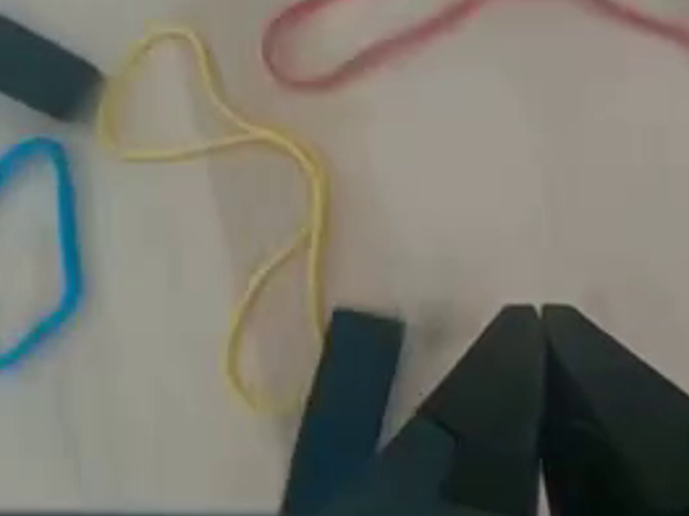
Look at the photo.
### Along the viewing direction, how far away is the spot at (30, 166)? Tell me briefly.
The camera is 27.5 centimeters from the spot at (30, 166).

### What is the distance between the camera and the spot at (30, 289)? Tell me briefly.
Maybe 26.7 centimeters.

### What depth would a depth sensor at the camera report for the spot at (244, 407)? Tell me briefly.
The depth is 24.0 centimeters.

